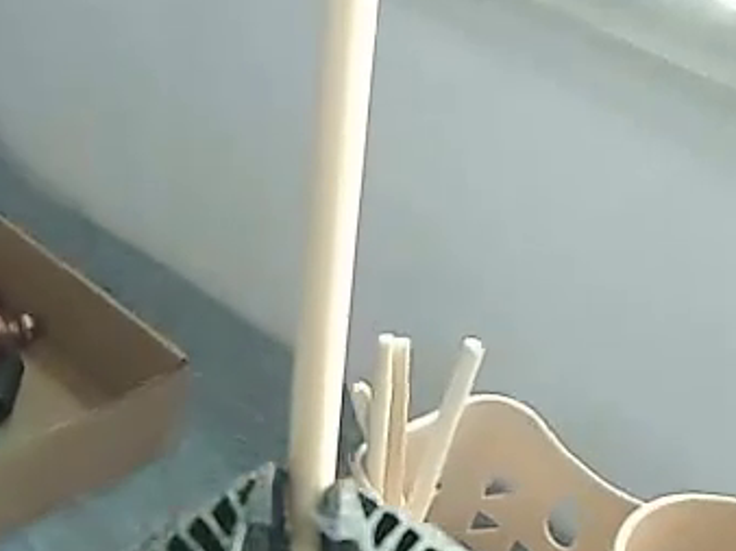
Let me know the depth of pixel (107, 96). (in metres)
Approx. 0.629m

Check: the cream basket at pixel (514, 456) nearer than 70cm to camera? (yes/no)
Yes

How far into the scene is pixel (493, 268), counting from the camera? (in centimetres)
Approx. 50.0cm

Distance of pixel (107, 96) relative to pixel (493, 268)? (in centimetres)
Approx. 28.5cm

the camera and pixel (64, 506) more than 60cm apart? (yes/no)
No

